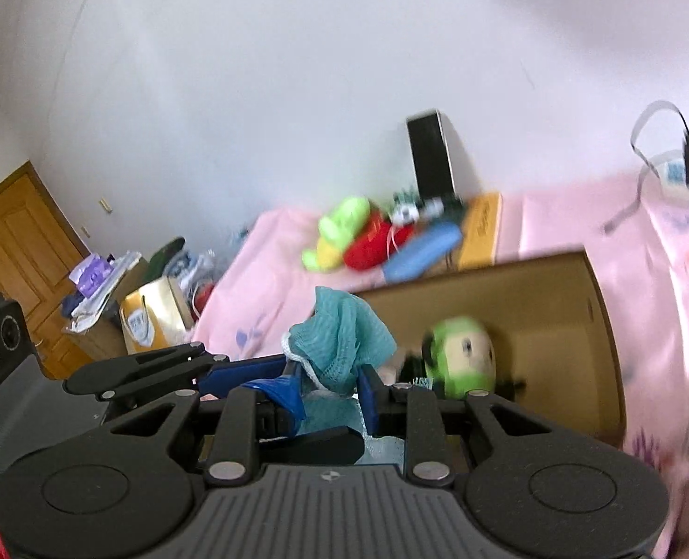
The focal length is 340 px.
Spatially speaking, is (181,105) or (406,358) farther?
(181,105)

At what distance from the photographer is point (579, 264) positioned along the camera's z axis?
0.942 feet

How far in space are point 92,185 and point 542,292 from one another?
72.45 inches

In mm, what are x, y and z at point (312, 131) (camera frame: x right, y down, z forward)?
(-68, -329, 718)

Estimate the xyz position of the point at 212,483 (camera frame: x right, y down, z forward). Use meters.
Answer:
(-0.023, 0.035, 0.049)

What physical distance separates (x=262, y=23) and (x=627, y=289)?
798 mm

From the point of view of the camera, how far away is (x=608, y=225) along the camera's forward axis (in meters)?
0.417

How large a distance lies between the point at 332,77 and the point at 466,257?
0.437m

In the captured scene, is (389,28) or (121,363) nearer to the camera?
(121,363)

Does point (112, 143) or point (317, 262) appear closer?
point (317, 262)

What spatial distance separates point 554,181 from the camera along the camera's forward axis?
1.819ft

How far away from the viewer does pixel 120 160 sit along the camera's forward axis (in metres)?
1.103

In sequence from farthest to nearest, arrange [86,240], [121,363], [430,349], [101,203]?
[86,240] > [101,203] > [430,349] > [121,363]

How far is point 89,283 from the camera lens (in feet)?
3.171

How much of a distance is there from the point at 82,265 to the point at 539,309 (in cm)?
130.9

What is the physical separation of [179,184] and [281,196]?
16.68 inches

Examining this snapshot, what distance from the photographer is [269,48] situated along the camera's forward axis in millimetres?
611

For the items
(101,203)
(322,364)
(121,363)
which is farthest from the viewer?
(101,203)

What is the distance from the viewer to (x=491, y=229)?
0.550 metres

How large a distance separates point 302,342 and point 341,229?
555 mm

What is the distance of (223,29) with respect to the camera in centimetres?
60.9

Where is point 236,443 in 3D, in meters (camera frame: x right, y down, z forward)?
(-0.022, 0.034, 0.063)

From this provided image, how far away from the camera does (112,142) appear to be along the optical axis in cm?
105.2
